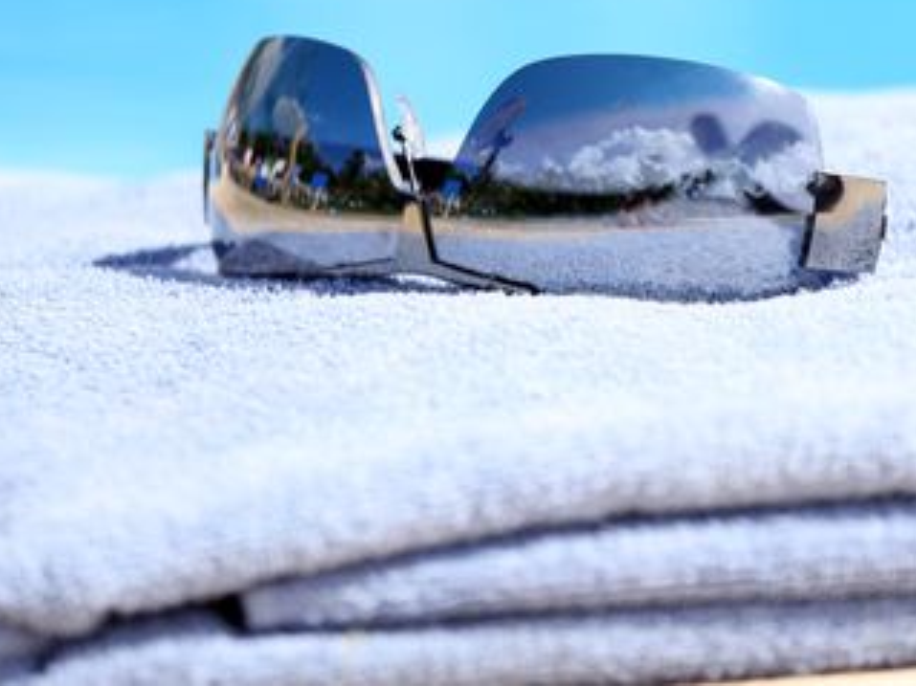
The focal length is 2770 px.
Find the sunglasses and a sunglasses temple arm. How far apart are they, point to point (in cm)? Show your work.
Sunglasses: at (538, 182), depth ≈ 49.4 cm
Sunglasses temple arm: at (845, 225), depth ≈ 49.7 cm
Gap in the image plane ≈ 5.5 cm
Depth gap = 49.7 − 49.4 = 0.3 cm
Straight-line distance = √(gap in the image plane² + depth gap²) = √(5.5² + 0.3²) = 5.5 cm
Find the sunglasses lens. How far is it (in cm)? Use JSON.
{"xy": [633, 179], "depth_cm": 49.0}
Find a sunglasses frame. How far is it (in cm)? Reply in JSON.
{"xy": [414, 231], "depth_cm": 50.2}
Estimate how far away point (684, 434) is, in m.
0.376
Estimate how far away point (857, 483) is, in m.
0.380
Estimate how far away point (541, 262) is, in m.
0.497
